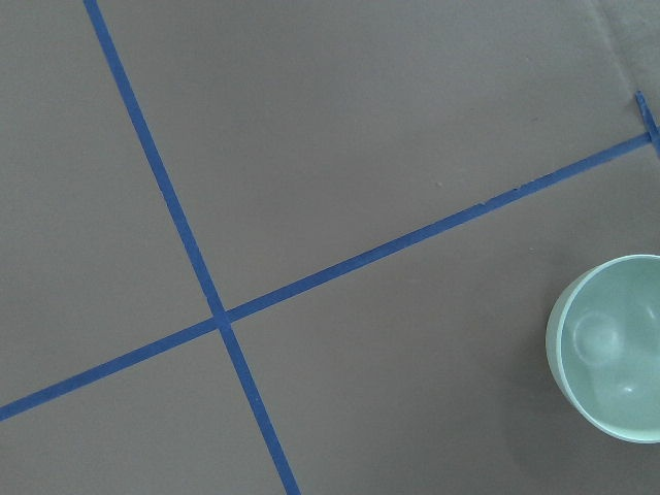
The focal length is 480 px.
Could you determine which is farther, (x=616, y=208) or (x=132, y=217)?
(x=616, y=208)

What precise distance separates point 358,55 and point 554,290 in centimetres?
25.7

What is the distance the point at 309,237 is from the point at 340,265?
3.4 centimetres

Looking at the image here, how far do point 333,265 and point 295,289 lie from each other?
0.120 feet

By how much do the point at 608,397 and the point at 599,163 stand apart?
0.643 feet

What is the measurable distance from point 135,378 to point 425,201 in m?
0.273

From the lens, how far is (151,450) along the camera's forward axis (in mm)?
374

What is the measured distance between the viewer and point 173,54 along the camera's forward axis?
0.393 m

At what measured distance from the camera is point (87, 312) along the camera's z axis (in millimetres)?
377

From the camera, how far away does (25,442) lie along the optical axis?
1.207ft

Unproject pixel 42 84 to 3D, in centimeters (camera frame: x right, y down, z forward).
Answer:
(-23.2, -13.4, 38.5)

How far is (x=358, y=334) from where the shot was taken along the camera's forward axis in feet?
1.277

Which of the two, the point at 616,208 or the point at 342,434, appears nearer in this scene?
the point at 342,434

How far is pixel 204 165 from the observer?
390 millimetres

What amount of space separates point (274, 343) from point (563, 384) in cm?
22.0

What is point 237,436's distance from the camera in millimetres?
378

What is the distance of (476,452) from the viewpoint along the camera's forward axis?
1.279 feet

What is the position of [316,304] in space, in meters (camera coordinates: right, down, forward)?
(-0.012, 0.044, 0.389)

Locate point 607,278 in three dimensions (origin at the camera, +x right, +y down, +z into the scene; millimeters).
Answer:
(226, 23, 390)

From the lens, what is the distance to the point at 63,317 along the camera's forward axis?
37.5 centimetres
